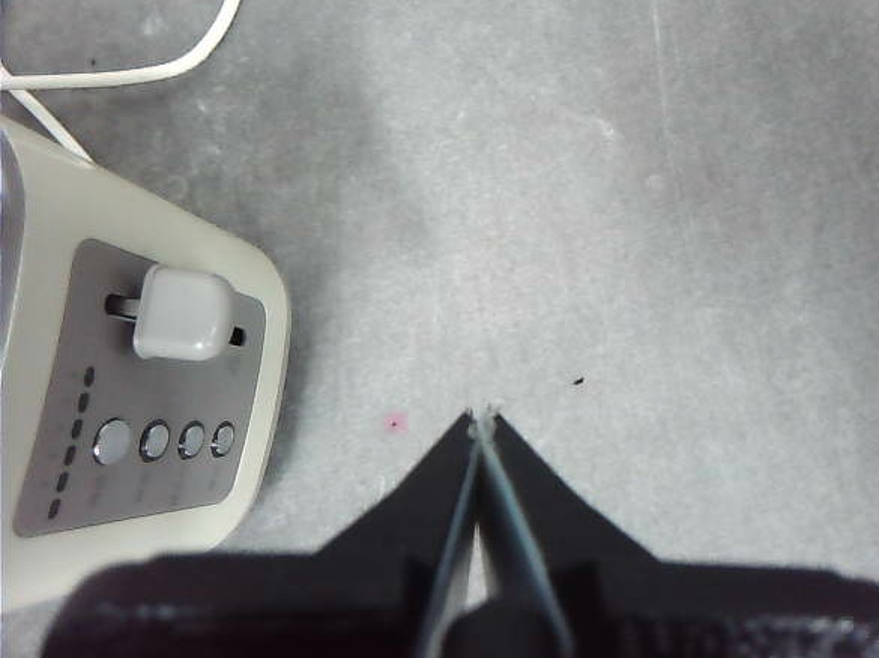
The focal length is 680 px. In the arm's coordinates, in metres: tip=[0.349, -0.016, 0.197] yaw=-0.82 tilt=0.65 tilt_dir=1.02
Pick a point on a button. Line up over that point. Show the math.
Button: at (111, 443)
Spot straight below the gripper: (567, 451)
Gap right in the image ≈ -0.129 m
Gap up in the image ≈ -0.002 m
Image right, in the arm's axes = (cos(yaw), sin(yaw)) = (cos(-0.82), sin(-0.82)) = (0.682, -0.731)
Image up, in the arm's axes = (-sin(yaw), cos(yaw)) = (0.731, 0.682)
Move = gap right × image right + gap up × image up = -0.129 × (0.682, -0.731) + (-0.002) × (0.731, 0.682) = (-0.089, 0.093) m
Goal = tip + move = (0.349, -0.016) + (-0.089, 0.093) = (0.260, 0.077) m
Distance to move = √((-0.089)² + 0.093²) = 0.129 m
Lined up to begin with (within 0.02 m)? 0.129 ≥ 0.02, so no
